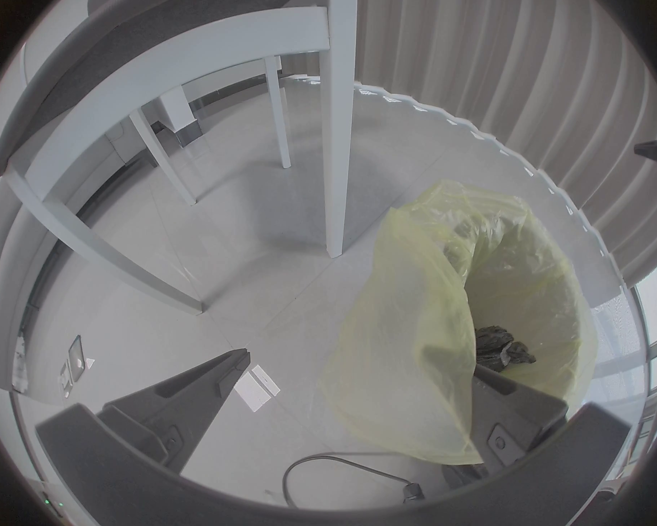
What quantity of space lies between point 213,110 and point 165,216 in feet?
3.145

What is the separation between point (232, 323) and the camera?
332mm

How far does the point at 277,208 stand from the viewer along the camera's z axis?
0.483 metres

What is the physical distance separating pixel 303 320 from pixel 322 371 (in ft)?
0.334

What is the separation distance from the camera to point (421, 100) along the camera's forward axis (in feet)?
2.785

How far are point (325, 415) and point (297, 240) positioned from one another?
1.219ft

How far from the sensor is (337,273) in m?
0.411

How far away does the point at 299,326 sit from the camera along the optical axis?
1.138 ft

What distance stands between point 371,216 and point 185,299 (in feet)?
1.615

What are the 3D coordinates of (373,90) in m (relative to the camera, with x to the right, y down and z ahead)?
(0.331, -1.259, 1.023)

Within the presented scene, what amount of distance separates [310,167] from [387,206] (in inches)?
11.27

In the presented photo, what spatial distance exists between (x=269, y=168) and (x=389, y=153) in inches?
19.72

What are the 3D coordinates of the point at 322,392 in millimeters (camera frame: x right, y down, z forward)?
(-12, 232, 293)

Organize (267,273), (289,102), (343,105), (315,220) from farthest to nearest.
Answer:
1. (289,102)
2. (315,220)
3. (267,273)
4. (343,105)

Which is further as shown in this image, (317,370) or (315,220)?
(315,220)

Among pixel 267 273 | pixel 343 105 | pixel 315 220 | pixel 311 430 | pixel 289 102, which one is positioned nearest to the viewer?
pixel 343 105

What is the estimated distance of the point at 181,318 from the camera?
320 mm

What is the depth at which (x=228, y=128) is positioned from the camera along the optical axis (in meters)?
0.707

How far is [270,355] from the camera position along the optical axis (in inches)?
12.39

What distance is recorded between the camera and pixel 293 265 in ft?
1.339

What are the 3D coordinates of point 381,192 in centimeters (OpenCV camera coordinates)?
(17.1, -22.4, 56.2)

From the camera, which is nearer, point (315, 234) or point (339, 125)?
point (339, 125)

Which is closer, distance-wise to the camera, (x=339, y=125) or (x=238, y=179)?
(x=339, y=125)
